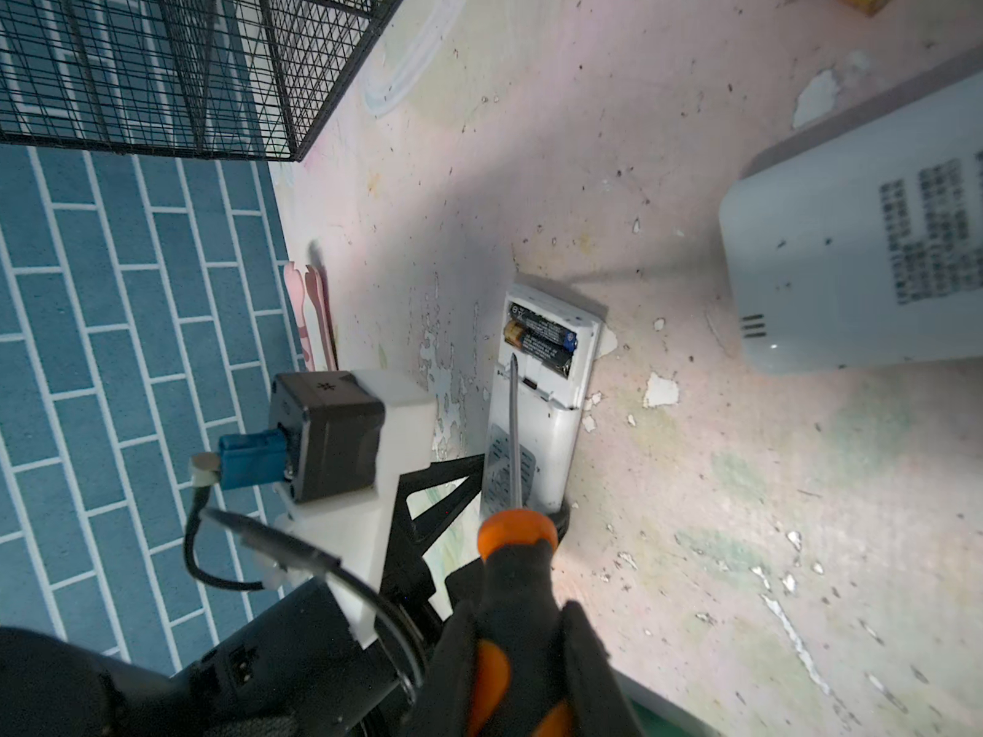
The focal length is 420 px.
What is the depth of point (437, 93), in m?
0.236
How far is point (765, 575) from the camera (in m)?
0.149
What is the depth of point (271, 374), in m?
0.582
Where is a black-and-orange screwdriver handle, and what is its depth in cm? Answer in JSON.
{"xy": [518, 694], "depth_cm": 7.0}
